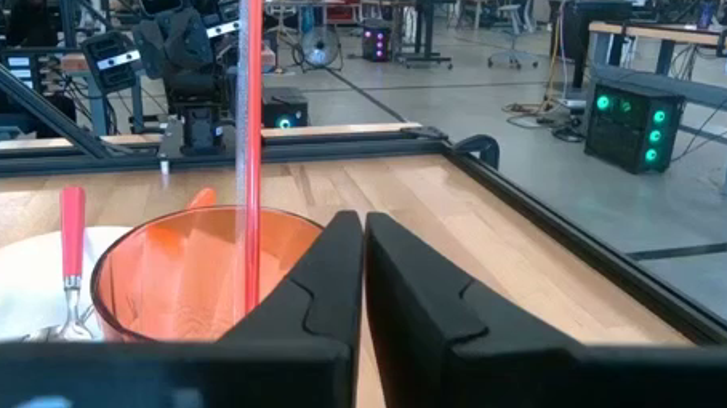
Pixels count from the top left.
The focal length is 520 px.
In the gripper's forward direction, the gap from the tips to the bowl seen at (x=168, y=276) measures 8 centimetres.
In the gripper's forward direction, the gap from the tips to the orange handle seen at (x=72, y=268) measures 28 centimetres.
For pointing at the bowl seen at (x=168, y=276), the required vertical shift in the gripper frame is down.
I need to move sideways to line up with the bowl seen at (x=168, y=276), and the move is 7 centimetres left.
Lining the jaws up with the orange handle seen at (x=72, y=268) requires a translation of 21 centimetres left and 18 centimetres down.
